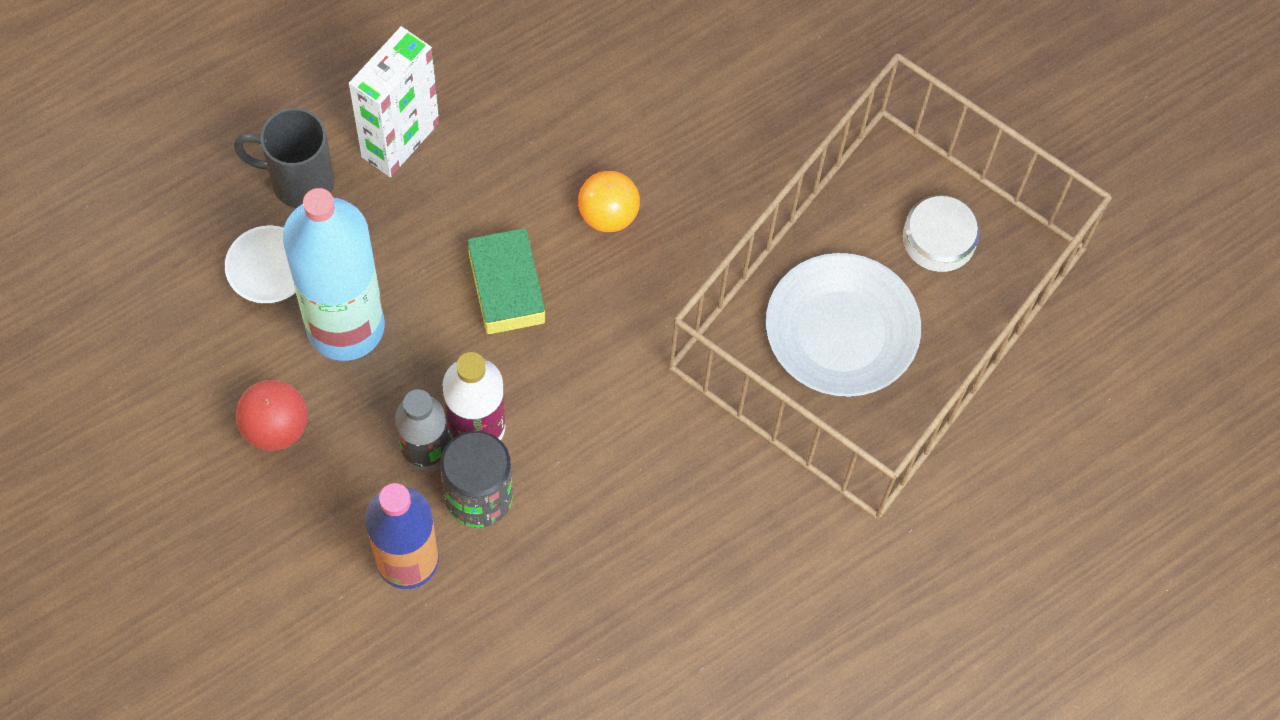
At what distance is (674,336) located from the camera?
2.462 metres

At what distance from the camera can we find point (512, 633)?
2432 mm

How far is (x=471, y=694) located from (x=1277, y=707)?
0.857 m

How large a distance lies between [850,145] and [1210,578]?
2.103ft

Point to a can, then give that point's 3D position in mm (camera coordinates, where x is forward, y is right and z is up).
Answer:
(941, 233), at (2590, 342, 144)

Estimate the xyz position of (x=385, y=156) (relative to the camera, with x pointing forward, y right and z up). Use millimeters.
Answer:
(2587, -289, 231)

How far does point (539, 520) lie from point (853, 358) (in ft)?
1.309

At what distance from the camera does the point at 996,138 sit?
2554 mm

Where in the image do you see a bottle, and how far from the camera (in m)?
(334, 276), 2.337 m

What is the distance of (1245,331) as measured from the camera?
259.4 cm

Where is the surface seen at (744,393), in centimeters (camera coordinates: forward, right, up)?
(246.0, 11.3, -3.6)

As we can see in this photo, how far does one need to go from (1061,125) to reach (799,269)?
14.83 inches

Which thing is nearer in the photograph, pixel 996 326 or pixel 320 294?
pixel 320 294

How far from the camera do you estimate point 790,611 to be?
8.043ft

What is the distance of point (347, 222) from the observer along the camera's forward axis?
91.09 inches

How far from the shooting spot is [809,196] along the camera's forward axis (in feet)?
8.635

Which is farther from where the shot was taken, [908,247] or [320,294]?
[908,247]

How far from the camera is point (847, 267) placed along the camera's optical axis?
2.589 meters
